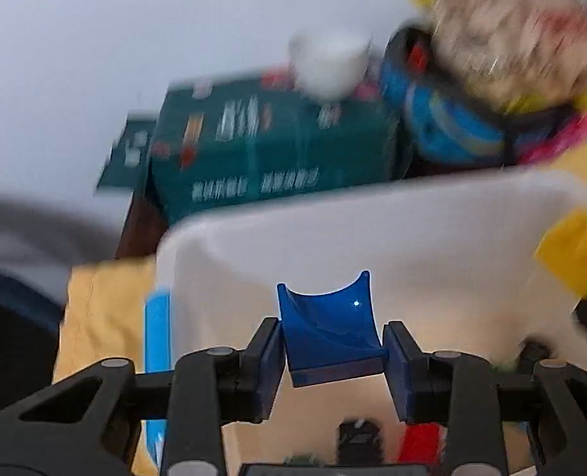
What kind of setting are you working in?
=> You are working over an open white bin in a cluttered indoor spot, with a plain pale wall behind.
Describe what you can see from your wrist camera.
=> My two black gripper fingers are holding a blue block-like piece with a curved notch in its top, over an open white bin with a few small dark and red items in it. Behind the bin is a dark green box with white lettering, with a white rounded object on top and a blurry pile of colourful things to the right. A pale wall fills the upper left.
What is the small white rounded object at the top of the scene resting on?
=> It appears to be resting on the dark green box behind the bin.
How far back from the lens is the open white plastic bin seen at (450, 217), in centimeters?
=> 28.2
